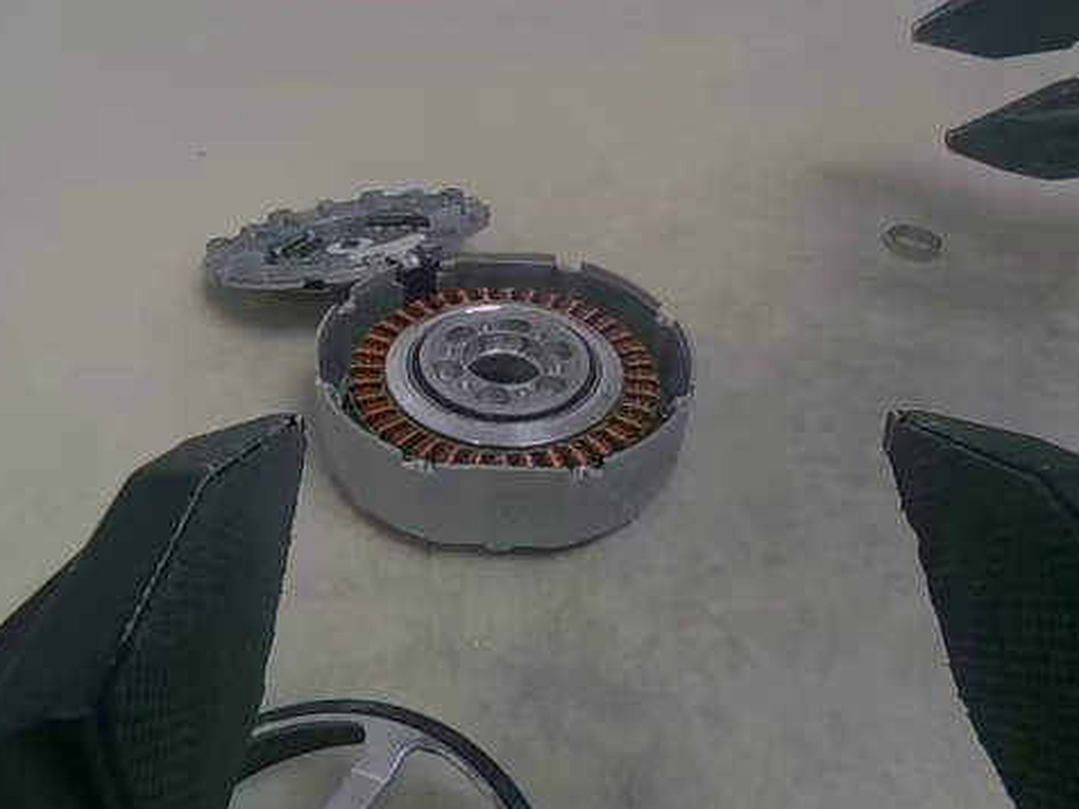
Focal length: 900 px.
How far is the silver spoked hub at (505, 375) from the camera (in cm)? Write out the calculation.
Real span ≈ 5.8 cm
Edges: (386, 375), (622, 375)
Apparent span = 622 − 386 = 236 px
Distance from the camera = focal length × real span ÷ apparent span = 900 × 5.8 ÷ 236 = 22.1 cm
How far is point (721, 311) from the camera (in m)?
0.283
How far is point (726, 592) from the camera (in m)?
0.197
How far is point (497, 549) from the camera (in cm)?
20.1
